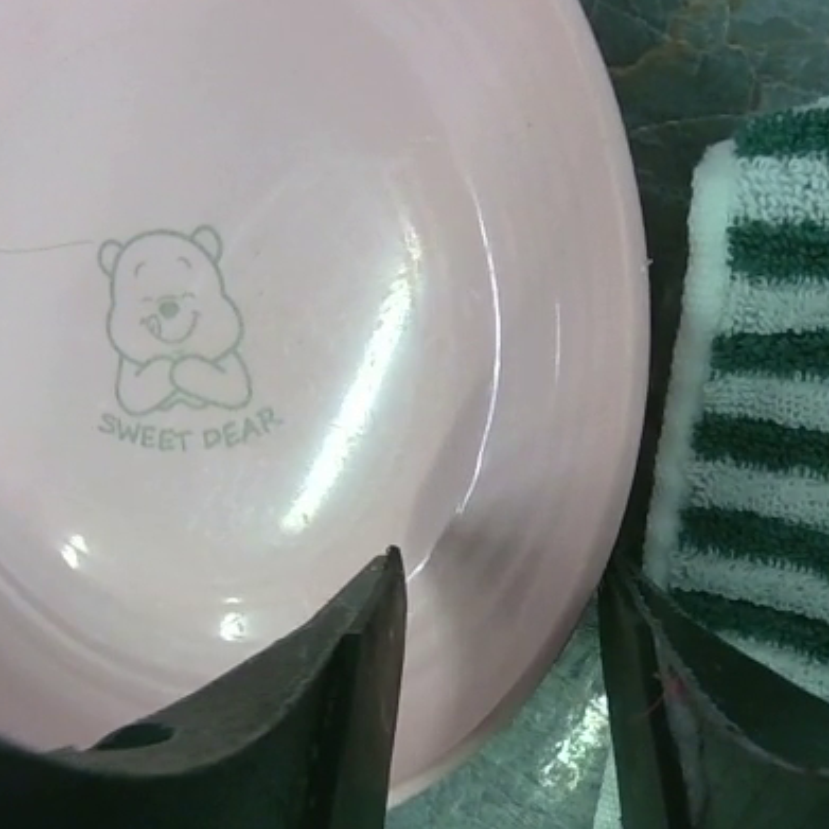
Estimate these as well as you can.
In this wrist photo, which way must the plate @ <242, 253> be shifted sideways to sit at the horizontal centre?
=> right
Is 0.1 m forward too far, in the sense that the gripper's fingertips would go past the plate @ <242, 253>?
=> Yes.
